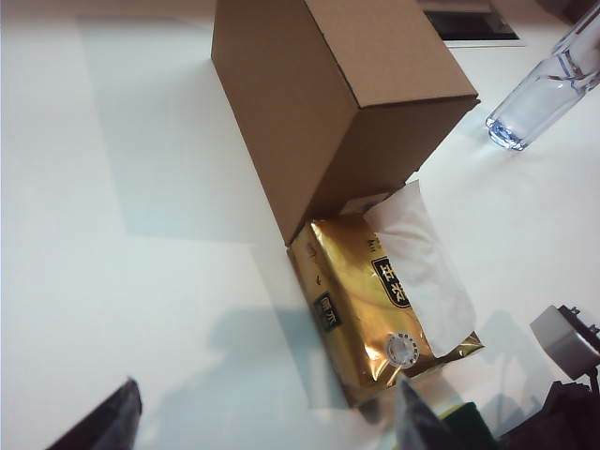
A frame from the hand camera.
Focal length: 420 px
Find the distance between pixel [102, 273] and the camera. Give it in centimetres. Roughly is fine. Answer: Approx. 31 centimetres
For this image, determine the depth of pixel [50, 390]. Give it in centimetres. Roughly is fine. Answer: Approx. 27 centimetres
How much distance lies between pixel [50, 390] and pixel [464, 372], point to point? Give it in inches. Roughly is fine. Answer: Approx. 12 inches
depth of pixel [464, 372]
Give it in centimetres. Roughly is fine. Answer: Approx. 37 centimetres
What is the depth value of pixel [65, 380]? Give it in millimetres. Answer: Approx. 274 millimetres
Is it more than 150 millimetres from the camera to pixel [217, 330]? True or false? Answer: True
